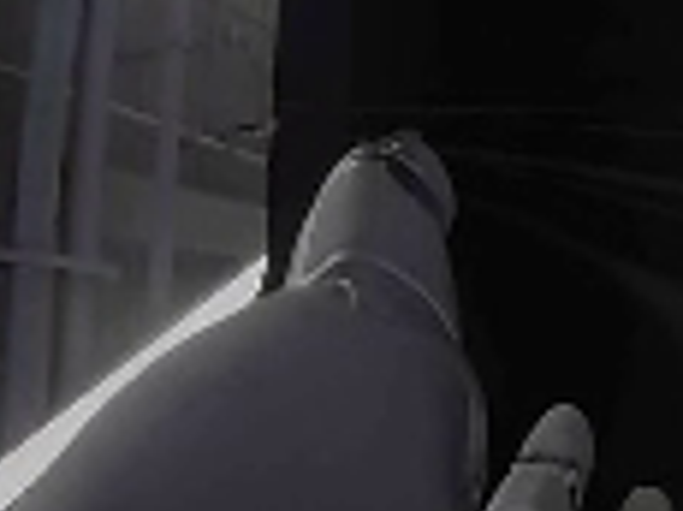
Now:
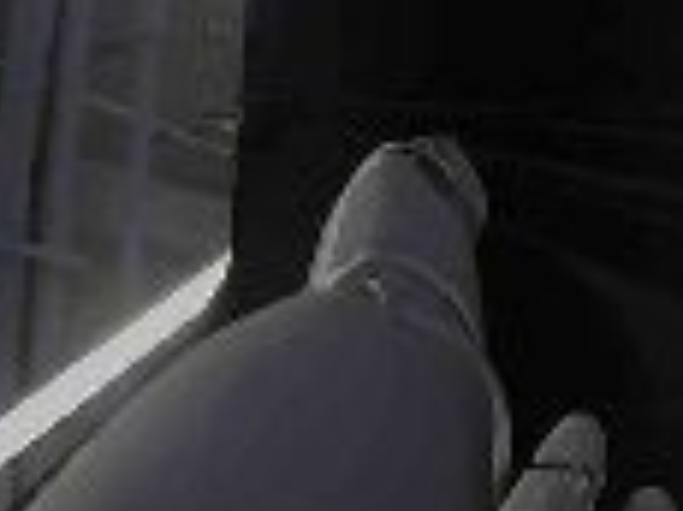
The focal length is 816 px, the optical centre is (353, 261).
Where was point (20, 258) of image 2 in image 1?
[49, 270]
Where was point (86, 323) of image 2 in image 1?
[117, 334]
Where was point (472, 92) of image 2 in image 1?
[509, 96]
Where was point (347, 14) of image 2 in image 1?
[380, 21]
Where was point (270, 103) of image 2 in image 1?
[304, 112]
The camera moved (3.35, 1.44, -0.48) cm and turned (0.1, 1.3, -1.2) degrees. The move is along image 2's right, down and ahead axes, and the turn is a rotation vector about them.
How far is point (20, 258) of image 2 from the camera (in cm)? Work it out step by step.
Same point in image 1: (49, 270)
Lens distortion: too large to triangulate
Estimated depth ≈ 205.6 cm
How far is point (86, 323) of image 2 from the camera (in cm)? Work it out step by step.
Same point in image 1: (117, 334)
Lens distortion: too large to triangulate
Estimated depth ≈ 228.1 cm
